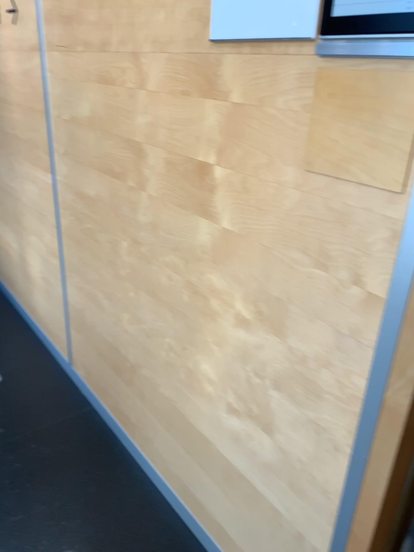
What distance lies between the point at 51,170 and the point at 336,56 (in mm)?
1514

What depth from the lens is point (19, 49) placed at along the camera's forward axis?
2.09 m

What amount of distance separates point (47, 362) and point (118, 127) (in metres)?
1.55

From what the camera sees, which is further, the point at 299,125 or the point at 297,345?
the point at 297,345

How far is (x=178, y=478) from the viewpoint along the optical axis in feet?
5.58

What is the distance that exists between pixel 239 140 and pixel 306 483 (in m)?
0.81

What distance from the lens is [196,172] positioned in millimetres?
1178

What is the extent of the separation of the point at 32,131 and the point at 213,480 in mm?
1777

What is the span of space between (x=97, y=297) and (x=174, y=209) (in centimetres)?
80

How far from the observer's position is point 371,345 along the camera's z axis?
2.79 ft

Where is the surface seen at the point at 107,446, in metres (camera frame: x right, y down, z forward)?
(-0.43, 0.77, 2.00)

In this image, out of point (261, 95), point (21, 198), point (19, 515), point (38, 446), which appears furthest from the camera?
point (21, 198)

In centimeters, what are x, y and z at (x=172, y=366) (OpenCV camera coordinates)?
(-11, 32, 153)

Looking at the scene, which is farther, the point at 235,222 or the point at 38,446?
the point at 38,446

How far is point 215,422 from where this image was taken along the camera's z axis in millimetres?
1383

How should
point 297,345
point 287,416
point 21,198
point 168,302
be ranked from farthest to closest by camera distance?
1. point 21,198
2. point 168,302
3. point 287,416
4. point 297,345

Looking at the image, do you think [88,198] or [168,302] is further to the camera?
[88,198]

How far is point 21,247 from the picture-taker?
282 cm

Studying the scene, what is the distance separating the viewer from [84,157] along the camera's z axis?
1750 mm

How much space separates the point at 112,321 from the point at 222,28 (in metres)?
1.24

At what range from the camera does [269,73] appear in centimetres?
91

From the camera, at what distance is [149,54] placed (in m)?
1.24

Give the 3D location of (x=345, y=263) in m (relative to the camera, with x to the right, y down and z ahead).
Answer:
(0.26, -0.01, 0.86)
